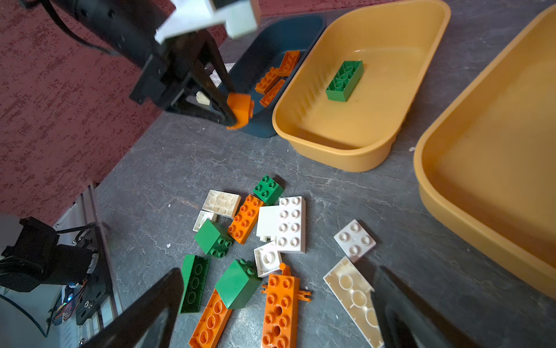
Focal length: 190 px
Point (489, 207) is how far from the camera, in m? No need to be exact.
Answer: Depth: 0.18 meters.
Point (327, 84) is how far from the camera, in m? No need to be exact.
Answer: Depth: 0.35 meters.
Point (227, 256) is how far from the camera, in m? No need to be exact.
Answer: Depth: 0.28 meters.
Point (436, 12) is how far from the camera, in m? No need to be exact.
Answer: Depth: 0.25 meters.
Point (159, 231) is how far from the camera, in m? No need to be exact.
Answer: Depth: 0.37 meters.
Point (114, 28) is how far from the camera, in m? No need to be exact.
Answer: Depth: 0.17 meters.
